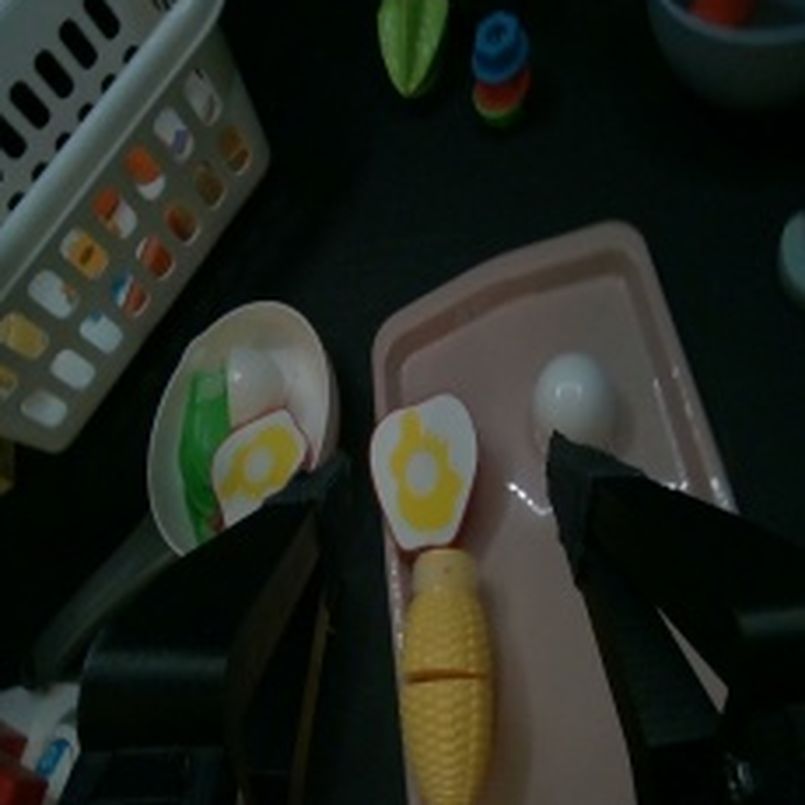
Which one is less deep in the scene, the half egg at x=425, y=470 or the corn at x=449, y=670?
the corn
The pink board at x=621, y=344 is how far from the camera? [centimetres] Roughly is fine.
About 27 centimetres from the camera.
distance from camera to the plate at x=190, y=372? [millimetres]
Roughly 333 millimetres from the viewpoint.
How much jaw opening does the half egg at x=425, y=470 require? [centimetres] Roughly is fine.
Just about 5 centimetres.
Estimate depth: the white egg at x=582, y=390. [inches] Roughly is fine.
The camera is 10 inches from the white egg at x=582, y=390.
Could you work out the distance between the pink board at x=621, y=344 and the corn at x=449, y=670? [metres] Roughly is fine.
Around 0.14 metres, point to point.
